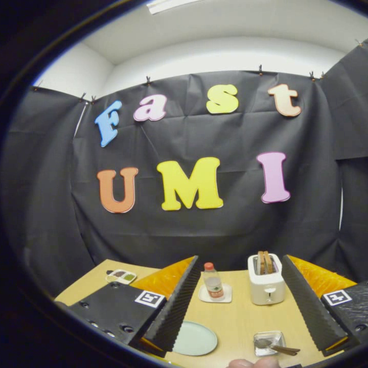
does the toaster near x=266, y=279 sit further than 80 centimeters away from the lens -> no
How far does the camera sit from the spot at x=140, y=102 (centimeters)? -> 101.5 centimeters
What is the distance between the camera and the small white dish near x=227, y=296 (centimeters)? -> 49.8 centimeters
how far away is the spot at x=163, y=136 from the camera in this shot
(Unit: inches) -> 37.2 inches
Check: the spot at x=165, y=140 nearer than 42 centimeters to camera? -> no
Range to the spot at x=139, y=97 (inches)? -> 40.4 inches
